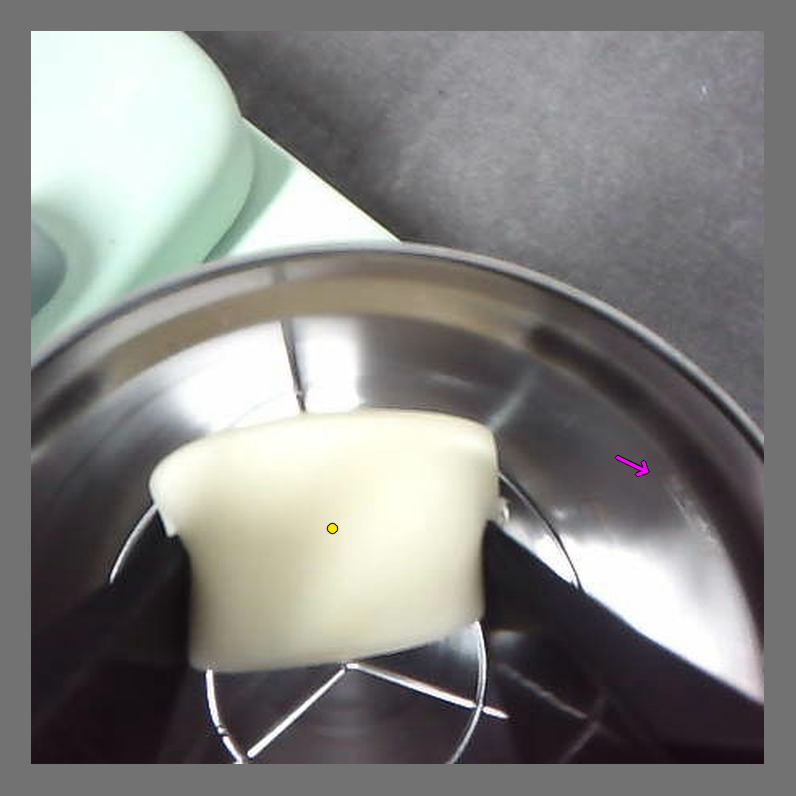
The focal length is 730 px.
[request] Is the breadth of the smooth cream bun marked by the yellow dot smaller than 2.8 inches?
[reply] yes
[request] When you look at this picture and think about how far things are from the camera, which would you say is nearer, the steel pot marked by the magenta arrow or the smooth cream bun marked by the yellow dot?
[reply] the smooth cream bun
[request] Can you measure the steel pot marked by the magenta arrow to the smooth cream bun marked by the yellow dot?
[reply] 2.3 inches
